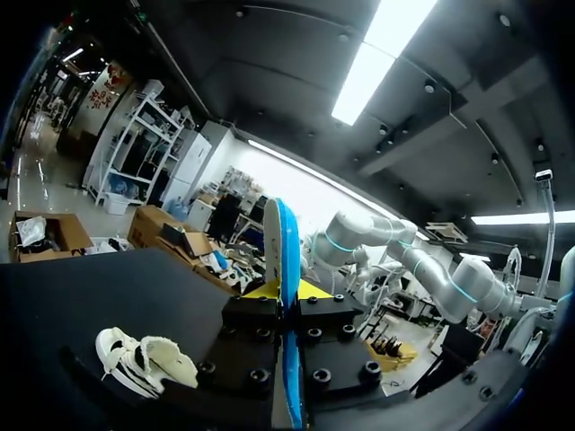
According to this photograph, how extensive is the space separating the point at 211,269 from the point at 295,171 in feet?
13.118

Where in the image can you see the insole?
(286,243)

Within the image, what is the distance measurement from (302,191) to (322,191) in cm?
54.4

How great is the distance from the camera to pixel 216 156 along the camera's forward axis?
448.1cm

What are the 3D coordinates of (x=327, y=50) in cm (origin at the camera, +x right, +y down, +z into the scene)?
(51.4, -216.0, 184.8)

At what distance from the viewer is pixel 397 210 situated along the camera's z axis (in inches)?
172.12

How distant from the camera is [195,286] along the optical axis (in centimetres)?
57.9

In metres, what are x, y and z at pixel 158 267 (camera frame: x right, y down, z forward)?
(-0.466, 0.202, 0.539)

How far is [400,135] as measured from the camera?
2537mm

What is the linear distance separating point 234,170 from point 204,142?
4.258 ft

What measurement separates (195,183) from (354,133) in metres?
3.724

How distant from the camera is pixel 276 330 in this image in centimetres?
7.2

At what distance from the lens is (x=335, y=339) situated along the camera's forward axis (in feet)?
0.207

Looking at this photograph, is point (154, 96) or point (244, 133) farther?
point (244, 133)

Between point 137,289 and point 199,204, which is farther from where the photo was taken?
point 199,204

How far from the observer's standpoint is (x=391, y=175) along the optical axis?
4.235 meters

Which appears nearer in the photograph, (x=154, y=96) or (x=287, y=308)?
(x=287, y=308)

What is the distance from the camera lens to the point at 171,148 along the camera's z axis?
3.119 metres
